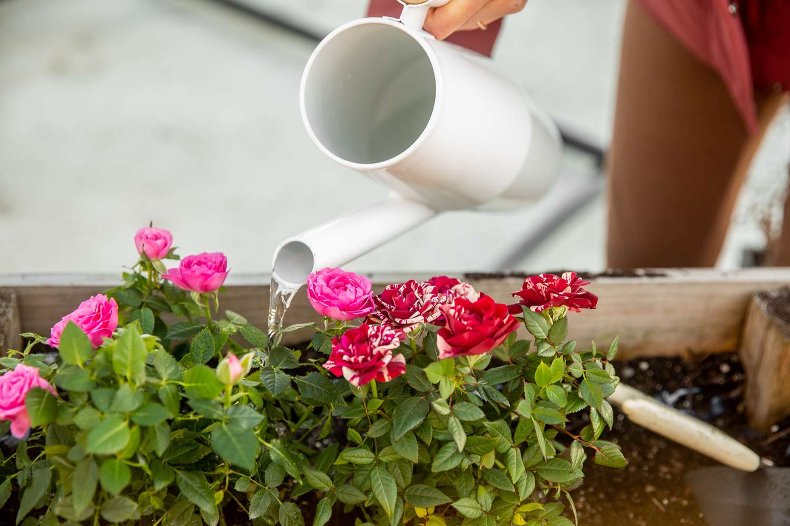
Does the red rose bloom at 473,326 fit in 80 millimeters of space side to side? yes
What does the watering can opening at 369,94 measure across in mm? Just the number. 101
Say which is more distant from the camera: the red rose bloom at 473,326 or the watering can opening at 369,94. watering can opening
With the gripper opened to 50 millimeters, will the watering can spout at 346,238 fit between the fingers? yes
